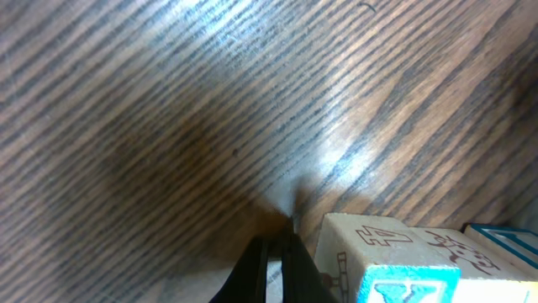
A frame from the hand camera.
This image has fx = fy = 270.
Input: So is the pale block at <370, 248> left of the fingers, or right of them?
Output: Relative to my fingers, the pale block at <370, 248> is on my right.
